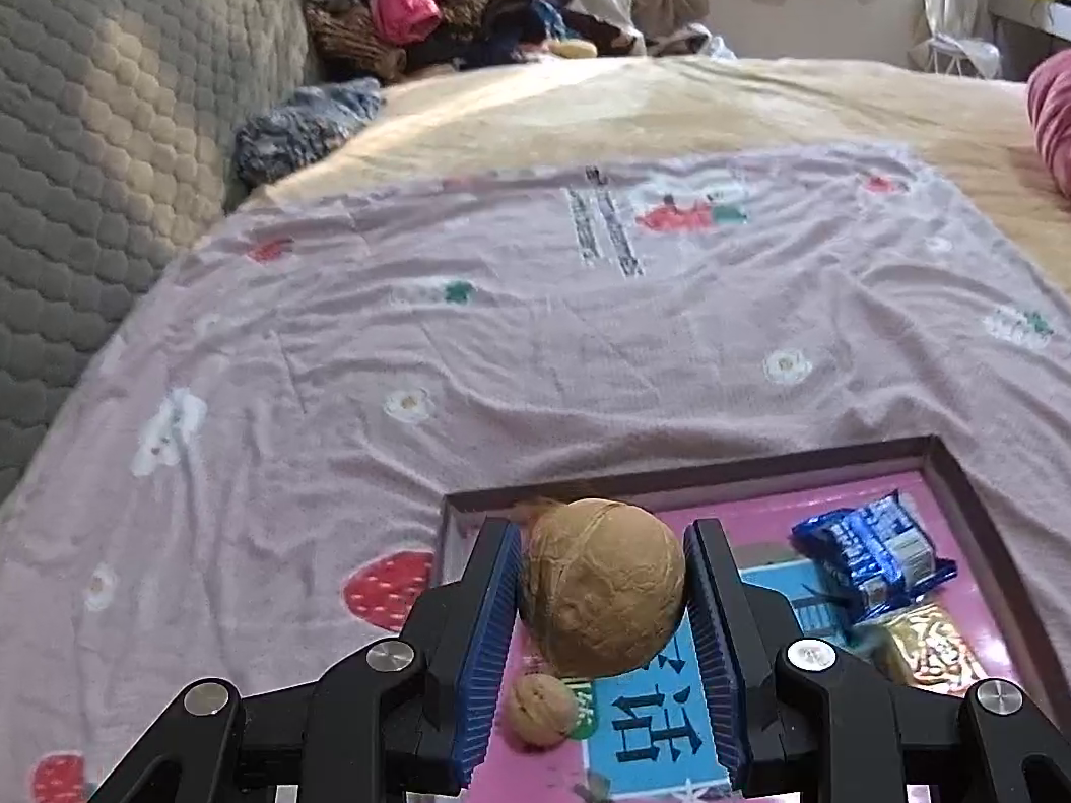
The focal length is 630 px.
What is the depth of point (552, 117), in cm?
101.0
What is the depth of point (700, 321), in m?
0.49
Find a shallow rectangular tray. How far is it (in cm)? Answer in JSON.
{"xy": [985, 551], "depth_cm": 30.2}
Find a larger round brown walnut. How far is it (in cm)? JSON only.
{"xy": [603, 588], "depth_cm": 10.4}
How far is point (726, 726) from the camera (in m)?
0.08
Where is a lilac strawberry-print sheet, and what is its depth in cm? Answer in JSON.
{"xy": [517, 337], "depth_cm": 48.5}
